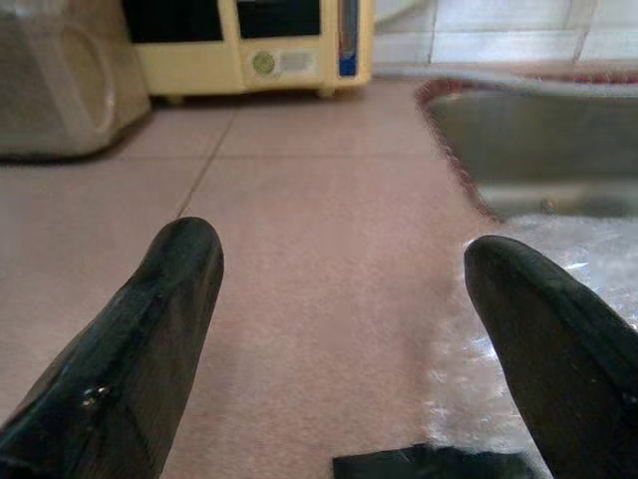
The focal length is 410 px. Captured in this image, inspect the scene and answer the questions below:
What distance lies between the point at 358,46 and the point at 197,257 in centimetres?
33.6

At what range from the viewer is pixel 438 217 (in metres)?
0.246

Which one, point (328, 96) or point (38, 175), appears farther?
point (328, 96)

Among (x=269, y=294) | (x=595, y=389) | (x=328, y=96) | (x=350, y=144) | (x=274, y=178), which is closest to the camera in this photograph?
(x=595, y=389)

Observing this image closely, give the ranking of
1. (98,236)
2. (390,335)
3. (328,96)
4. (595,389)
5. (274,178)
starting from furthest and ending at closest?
(328,96), (274,178), (98,236), (390,335), (595,389)

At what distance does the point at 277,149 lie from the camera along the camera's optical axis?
32.2 centimetres

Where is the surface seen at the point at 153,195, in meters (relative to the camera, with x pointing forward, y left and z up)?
(0.267, 0.112, 0.032)

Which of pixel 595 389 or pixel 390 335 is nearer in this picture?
pixel 595 389

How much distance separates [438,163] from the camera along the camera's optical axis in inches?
12.00

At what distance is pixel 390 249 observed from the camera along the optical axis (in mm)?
219

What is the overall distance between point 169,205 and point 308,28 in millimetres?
205

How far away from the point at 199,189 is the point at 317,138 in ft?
0.385

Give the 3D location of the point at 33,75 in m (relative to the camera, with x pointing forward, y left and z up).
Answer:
(0.266, 0.192, 0.112)

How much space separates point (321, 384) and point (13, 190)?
266mm

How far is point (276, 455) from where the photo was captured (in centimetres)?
13.4

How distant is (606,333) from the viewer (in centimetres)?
6.2

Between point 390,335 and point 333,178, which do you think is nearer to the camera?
point 390,335

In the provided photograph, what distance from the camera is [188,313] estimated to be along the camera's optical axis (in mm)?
77

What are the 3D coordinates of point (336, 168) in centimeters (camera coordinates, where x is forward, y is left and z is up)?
(29.5, -1.1, 5.4)

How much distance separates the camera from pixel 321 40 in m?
0.354

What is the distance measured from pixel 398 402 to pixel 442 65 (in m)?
0.481

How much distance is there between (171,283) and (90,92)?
11.17 inches

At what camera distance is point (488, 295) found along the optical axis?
3.63 inches
